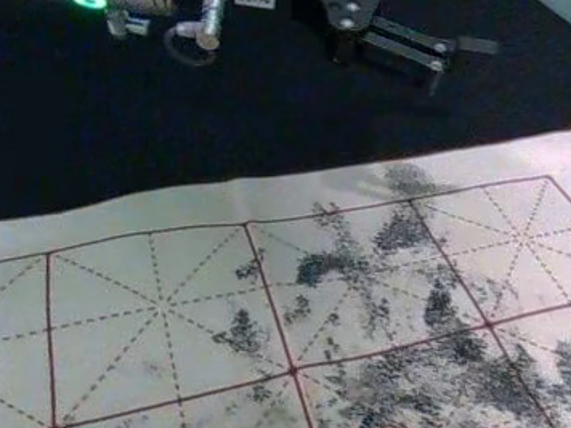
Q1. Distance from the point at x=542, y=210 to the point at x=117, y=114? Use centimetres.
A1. 27.6 centimetres

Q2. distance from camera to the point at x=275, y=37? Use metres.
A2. 0.521 metres

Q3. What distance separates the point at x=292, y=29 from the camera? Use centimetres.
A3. 53.2 centimetres

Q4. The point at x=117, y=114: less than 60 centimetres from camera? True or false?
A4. true

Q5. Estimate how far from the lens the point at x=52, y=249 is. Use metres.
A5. 0.337 metres

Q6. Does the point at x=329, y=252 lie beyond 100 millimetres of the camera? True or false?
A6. true

